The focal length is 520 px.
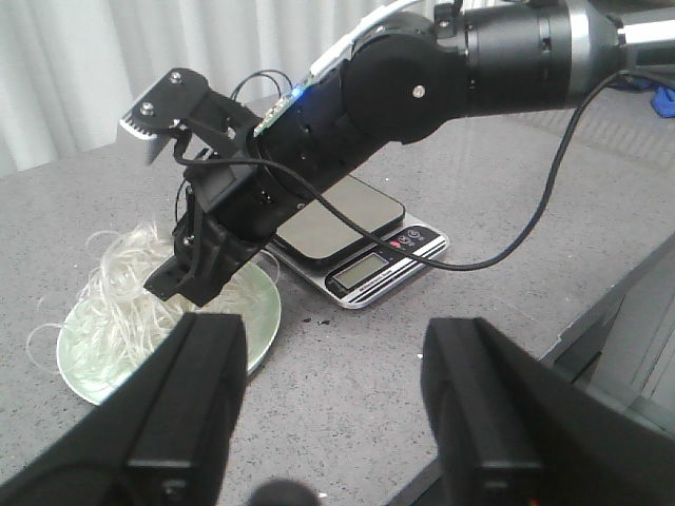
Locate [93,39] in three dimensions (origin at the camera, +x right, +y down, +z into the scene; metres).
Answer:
(-0.326, -0.253, 0.695)

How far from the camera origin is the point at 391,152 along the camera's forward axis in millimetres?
729

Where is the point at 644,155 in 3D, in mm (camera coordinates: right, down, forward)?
(415, -100, 706)

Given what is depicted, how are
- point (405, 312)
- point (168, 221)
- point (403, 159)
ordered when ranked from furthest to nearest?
point (403, 159)
point (168, 221)
point (405, 312)

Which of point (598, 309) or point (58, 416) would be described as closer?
point (58, 416)

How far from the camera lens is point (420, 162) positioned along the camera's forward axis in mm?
702

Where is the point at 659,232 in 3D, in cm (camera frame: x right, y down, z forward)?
(34.8, 0.3, 56.4)

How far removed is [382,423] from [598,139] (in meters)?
0.567

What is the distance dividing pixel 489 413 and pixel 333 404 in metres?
0.328

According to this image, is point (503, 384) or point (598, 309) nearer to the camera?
point (503, 384)

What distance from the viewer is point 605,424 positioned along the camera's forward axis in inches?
2.88

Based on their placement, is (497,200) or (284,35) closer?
(497,200)

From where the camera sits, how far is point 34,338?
457mm

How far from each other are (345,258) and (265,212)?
0.179 m

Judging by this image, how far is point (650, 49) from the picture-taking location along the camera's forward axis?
0.870ft

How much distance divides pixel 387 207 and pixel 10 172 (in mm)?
524

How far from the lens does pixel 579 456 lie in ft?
0.226

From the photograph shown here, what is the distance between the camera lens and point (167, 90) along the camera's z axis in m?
0.317

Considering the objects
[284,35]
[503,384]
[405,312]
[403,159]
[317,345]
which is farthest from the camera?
[284,35]

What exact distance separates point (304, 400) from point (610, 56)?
0.306m

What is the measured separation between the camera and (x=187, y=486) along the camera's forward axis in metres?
0.075

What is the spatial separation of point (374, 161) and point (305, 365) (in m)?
0.356

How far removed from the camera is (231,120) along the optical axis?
0.340 metres
